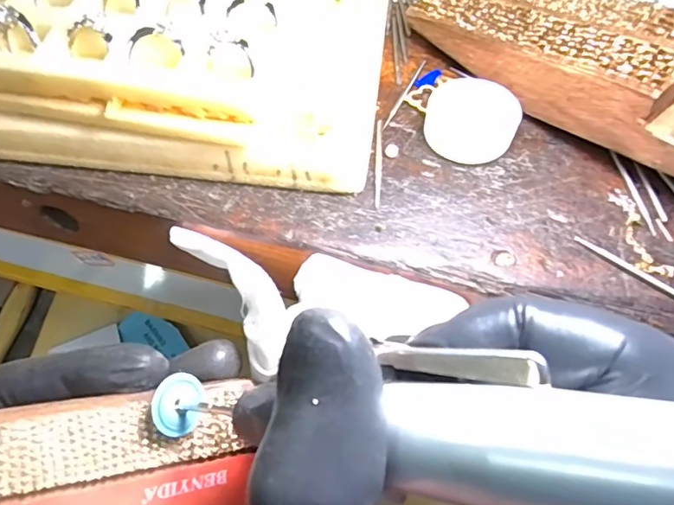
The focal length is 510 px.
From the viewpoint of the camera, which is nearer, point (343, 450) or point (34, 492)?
point (343, 450)

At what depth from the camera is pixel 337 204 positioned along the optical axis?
0.18 meters

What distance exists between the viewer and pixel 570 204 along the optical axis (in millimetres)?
179

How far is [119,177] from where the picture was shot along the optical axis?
0.612ft

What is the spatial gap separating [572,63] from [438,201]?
6.2cm

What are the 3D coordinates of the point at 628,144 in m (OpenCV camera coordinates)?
(0.096, -0.035, 0.171)

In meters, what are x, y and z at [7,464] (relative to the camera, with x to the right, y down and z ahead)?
(-0.089, 0.057, 0.135)

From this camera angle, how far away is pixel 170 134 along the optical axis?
0.17m

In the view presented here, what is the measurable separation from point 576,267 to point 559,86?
0.06 m

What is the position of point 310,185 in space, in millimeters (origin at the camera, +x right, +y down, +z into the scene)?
(-10, -24, 179)

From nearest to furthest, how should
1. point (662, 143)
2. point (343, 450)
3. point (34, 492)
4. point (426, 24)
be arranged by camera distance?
point (343, 450) < point (34, 492) < point (662, 143) < point (426, 24)

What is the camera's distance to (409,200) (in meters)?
0.18

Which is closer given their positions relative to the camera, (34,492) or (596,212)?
(34,492)

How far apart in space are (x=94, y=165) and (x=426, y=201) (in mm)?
122

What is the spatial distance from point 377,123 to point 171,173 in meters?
0.08

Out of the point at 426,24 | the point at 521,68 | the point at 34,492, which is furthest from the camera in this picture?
the point at 426,24

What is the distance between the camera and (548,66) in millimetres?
177

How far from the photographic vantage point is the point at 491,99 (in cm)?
18.9

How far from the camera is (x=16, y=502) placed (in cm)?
13.4

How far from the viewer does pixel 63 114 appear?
0.577 feet

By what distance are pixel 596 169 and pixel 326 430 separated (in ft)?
0.49

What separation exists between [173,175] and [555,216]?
0.14m

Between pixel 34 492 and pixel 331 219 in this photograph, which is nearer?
pixel 34 492
